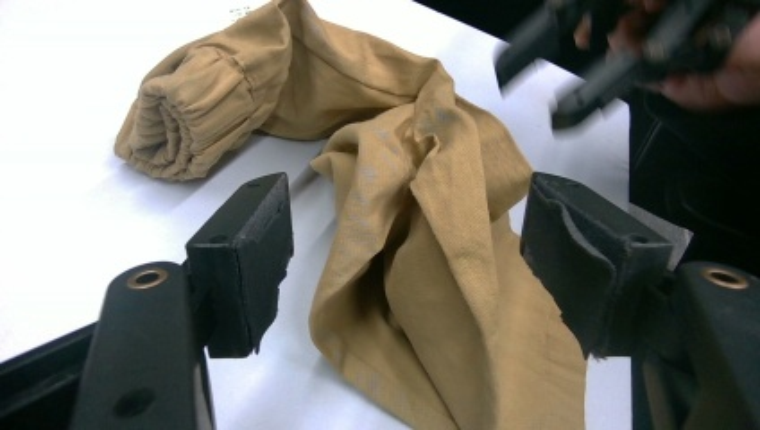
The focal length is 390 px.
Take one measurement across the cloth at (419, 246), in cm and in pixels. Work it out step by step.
Actual size ≈ 27.6 cm
Edges: (206, 37), (583, 408)
Size in pixels = √((583 - 206)² + (408 - 37)²) = 529 px
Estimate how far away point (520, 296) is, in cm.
22.6
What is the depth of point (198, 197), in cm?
22.3
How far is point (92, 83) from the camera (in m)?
0.258
